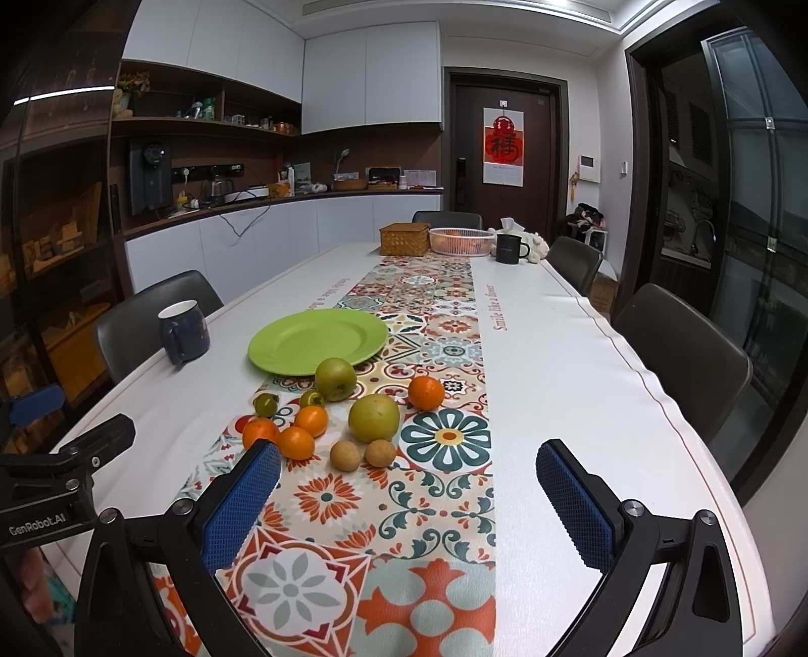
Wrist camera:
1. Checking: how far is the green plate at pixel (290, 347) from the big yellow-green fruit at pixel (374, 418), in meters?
My estimate is 0.249 m.
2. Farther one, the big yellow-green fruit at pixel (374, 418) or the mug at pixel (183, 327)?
The mug is deeper.
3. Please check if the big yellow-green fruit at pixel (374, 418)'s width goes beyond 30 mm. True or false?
True.
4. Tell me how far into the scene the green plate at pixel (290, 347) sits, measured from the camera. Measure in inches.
Looks like 18.1 in.
